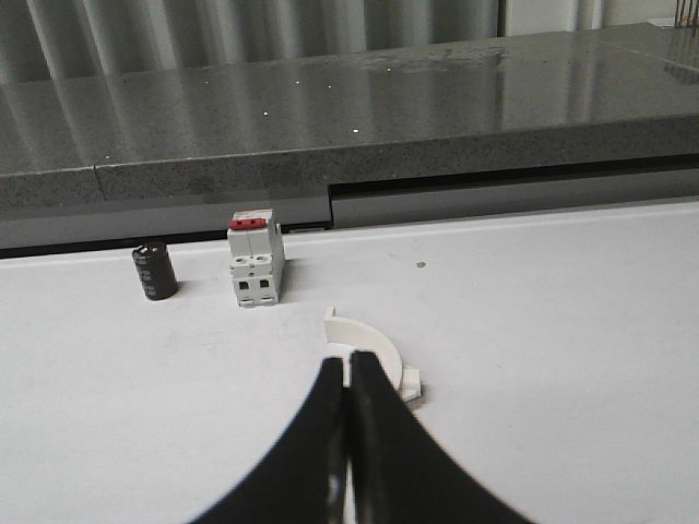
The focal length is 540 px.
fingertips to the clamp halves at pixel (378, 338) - 0.272 m
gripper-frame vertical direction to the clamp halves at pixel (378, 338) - down
